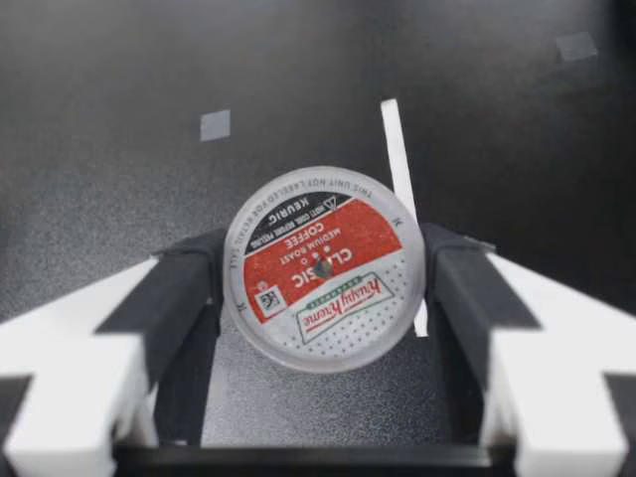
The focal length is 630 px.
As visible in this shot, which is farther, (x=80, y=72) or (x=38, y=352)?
(x=80, y=72)

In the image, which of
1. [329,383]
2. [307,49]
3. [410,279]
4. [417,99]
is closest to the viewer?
[410,279]

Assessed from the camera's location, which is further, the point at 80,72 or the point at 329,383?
the point at 80,72

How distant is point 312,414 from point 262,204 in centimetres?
18.4

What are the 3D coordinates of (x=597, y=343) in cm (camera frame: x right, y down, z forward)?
(3.1, 1.0, 6.9)

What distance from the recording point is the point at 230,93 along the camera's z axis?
0.40 meters

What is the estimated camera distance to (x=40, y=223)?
38.6 centimetres

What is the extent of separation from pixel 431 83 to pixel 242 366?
192 millimetres

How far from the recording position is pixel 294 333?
4.60 inches

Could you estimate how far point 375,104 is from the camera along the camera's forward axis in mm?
368

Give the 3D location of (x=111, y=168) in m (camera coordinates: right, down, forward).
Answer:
(-0.127, -0.049, 0.395)

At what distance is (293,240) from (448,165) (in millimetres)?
231

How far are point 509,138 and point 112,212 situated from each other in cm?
22.9

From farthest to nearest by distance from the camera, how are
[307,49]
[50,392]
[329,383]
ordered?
[307,49]
[329,383]
[50,392]

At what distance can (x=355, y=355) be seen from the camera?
0.12m

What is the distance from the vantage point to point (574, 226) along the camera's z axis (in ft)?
0.98

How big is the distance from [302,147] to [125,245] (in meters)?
0.12

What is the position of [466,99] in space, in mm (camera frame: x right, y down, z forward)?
(84, -83, 353)

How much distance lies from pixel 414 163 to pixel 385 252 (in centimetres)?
23.1

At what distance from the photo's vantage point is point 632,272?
282 millimetres

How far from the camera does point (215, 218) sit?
35.6 cm

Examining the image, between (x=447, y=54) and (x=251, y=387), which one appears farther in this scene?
(x=447, y=54)

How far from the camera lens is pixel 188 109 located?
1.324 ft
